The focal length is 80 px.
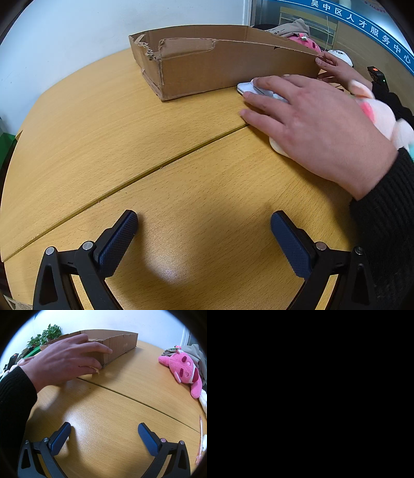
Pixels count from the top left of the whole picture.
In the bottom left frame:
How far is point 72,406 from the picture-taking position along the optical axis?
13.8cm

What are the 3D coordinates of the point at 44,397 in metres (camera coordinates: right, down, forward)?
(-0.144, -0.005, 0.153)

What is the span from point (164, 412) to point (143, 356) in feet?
0.825

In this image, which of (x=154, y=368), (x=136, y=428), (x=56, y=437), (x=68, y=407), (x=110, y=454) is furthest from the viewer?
(x=154, y=368)

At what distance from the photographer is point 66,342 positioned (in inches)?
4.18

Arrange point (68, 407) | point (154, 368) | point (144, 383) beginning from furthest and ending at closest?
point (154, 368)
point (144, 383)
point (68, 407)

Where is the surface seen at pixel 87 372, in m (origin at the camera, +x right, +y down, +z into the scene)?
(-0.033, -0.053, 0.151)

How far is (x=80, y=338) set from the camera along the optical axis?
4.77 inches

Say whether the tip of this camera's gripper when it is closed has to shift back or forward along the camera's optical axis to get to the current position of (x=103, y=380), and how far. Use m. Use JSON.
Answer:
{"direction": "forward", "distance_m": 0.042}

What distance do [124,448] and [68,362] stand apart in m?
0.162

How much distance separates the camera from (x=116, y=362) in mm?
223

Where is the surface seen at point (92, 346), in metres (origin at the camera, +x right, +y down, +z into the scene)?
(-0.023, -0.099, 0.125)

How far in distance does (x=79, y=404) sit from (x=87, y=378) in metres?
0.069

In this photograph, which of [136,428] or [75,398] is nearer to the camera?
[136,428]

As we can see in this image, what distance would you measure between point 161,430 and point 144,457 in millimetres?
55

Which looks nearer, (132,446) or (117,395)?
(132,446)

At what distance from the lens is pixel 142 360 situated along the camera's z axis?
23.5 centimetres

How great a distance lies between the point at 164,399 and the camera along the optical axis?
13.7 centimetres

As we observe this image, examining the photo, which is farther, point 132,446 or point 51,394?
point 51,394

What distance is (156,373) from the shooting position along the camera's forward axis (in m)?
0.195

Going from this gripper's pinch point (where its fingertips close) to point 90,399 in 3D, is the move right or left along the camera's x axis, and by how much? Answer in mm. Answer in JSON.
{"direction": "left", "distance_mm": 27}

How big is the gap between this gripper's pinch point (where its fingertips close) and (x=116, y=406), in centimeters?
3.2

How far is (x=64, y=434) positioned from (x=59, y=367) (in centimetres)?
10.4

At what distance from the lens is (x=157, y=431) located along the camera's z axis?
0.338ft

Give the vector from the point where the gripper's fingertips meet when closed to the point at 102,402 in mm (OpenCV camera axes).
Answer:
(-4, -31, 12)

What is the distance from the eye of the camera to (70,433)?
10.8 cm

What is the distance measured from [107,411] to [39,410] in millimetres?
146
